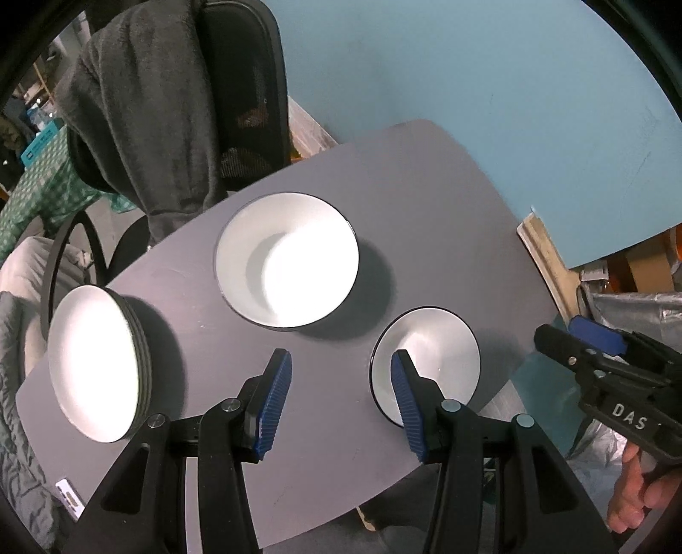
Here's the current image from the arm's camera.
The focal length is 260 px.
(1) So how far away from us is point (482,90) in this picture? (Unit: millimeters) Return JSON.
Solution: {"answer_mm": 235}
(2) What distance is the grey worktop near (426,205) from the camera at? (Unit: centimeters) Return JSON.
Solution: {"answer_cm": 30.3}
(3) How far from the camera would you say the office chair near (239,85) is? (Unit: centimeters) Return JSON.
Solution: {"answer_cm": 24.0}
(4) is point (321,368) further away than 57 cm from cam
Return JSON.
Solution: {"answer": false}
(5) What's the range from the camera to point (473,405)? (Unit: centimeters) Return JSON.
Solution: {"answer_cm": 25.6}
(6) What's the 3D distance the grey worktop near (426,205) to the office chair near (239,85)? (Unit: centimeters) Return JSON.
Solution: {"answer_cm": 28.8}
